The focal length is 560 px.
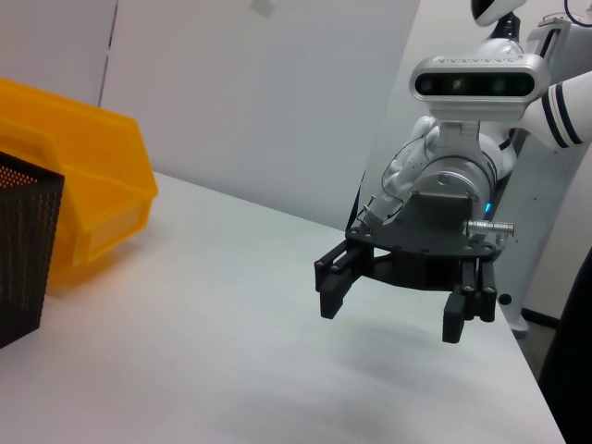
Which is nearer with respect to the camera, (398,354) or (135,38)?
(398,354)

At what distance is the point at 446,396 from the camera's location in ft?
1.469

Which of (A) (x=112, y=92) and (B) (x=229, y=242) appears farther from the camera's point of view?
(A) (x=112, y=92)

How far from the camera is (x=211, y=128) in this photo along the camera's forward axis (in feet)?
2.696

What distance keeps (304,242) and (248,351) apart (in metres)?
0.291

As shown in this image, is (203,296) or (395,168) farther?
(395,168)

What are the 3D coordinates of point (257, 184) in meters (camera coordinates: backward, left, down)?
(-0.840, 0.048, -0.059)

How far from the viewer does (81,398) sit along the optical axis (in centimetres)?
33.0

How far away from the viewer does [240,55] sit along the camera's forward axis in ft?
2.596

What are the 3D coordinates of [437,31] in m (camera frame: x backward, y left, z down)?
(-2.312, -0.597, -0.783)

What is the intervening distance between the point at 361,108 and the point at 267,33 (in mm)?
166

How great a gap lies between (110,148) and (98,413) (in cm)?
27.3

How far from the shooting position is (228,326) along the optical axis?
0.455 meters

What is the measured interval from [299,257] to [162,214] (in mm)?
169

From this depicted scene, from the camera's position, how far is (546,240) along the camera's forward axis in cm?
194.2

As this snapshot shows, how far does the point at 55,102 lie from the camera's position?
0.520 m

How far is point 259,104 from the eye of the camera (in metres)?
0.808

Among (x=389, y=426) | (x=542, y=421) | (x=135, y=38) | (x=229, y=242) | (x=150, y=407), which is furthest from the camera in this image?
(x=135, y=38)

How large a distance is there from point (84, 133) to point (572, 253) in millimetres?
2619

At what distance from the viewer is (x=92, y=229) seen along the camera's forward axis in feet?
1.374

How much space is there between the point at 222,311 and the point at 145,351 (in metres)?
0.096

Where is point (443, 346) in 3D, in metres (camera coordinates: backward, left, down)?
(-0.532, -0.144, 0.115)

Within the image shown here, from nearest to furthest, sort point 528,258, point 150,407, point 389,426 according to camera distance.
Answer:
1. point 150,407
2. point 389,426
3. point 528,258
